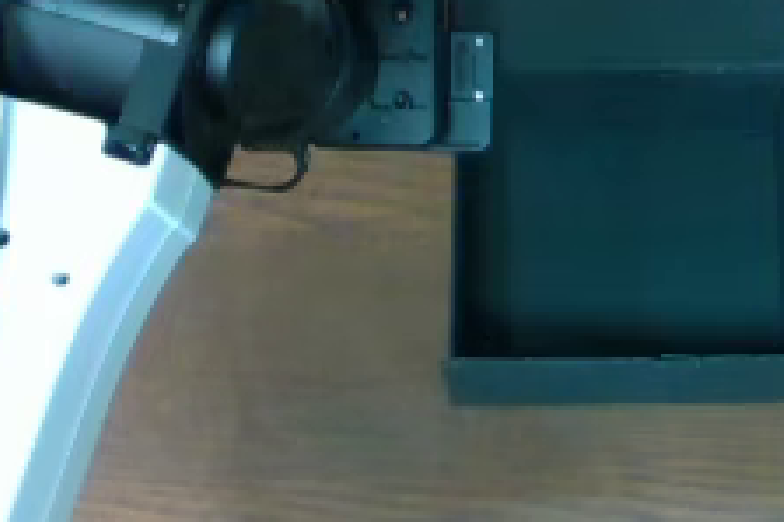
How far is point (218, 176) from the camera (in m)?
0.469
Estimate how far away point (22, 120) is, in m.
0.419
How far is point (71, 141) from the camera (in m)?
0.418
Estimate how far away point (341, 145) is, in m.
0.606
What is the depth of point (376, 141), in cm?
60.4
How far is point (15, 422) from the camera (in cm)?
40.7
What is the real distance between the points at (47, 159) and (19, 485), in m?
0.085
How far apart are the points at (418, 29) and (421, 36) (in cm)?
0.3
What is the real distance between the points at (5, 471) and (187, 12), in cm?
12.8
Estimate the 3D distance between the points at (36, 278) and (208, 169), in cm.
6.5
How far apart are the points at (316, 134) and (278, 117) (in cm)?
5.8
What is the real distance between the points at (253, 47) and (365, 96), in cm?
15.0
